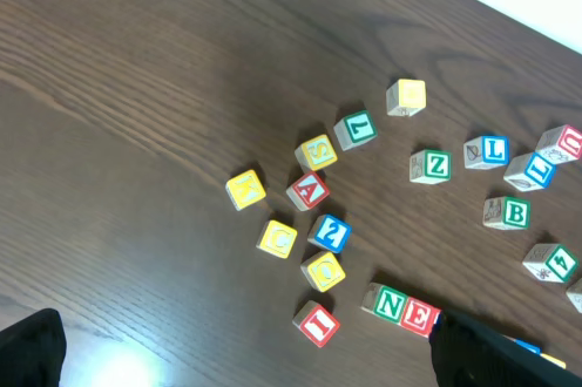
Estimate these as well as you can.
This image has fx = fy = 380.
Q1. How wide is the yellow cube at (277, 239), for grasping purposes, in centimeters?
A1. 3.1 cm, roughly.

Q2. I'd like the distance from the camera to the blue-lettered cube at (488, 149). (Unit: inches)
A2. Its depth is about 16.1 in.

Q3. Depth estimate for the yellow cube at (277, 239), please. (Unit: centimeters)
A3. About 37.3 cm.

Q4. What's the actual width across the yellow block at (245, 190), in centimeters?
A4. About 3.3 cm.

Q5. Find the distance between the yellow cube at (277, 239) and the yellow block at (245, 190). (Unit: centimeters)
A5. Somewhere around 5.7 cm.

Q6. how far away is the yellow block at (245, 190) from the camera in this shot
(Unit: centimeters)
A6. It's 37.7 cm away.

